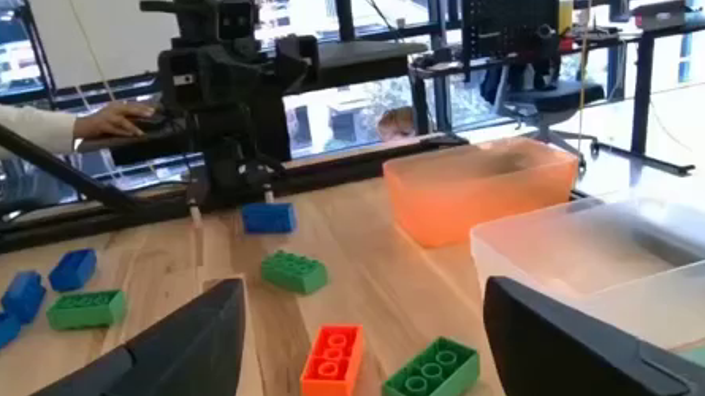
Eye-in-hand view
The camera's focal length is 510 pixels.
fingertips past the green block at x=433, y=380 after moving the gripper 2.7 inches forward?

nope

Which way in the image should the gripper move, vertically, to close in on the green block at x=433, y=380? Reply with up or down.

down

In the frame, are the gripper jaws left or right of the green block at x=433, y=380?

left

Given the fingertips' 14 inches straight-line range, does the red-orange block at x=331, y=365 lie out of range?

nope

